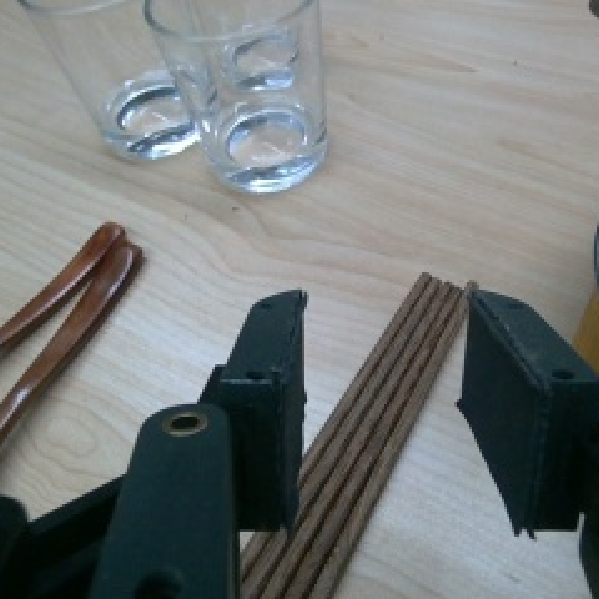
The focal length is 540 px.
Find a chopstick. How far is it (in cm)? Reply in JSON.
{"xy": [293, 565], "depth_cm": 17.0}
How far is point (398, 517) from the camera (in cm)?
17.9
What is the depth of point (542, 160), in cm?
26.9
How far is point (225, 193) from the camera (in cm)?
27.5
